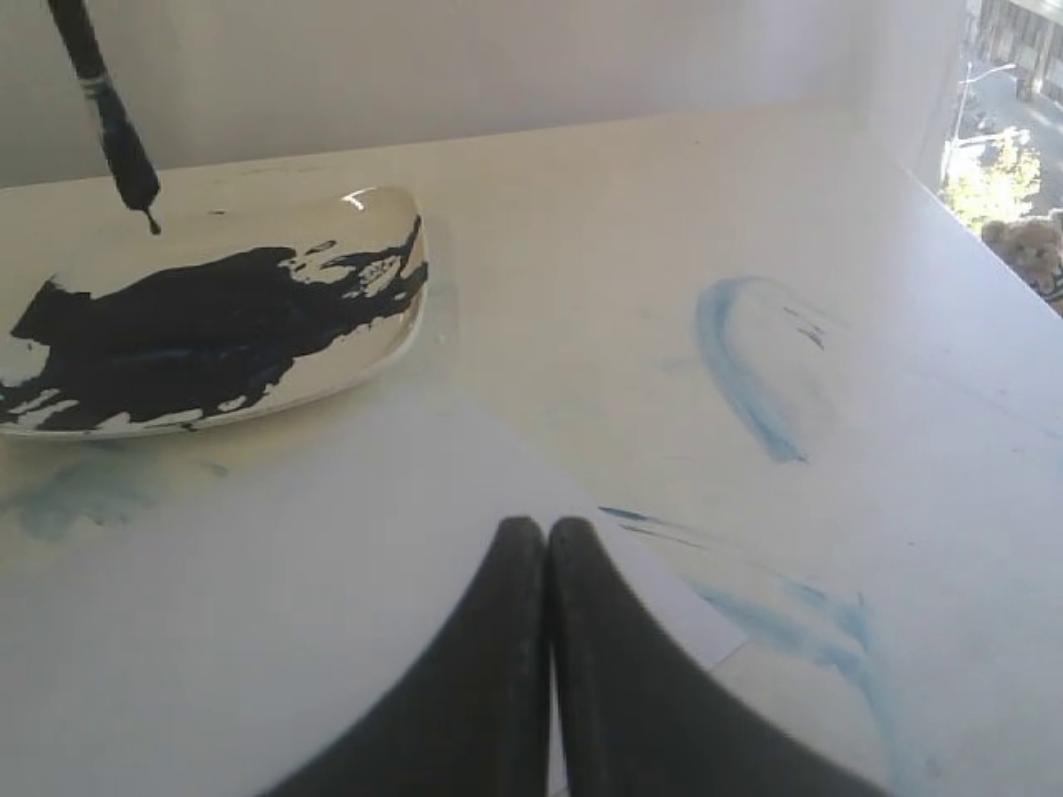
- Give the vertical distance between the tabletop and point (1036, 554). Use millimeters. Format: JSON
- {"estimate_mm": 0}
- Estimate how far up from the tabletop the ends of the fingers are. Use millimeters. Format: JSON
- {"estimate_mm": 147}
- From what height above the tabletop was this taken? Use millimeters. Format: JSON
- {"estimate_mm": 245}
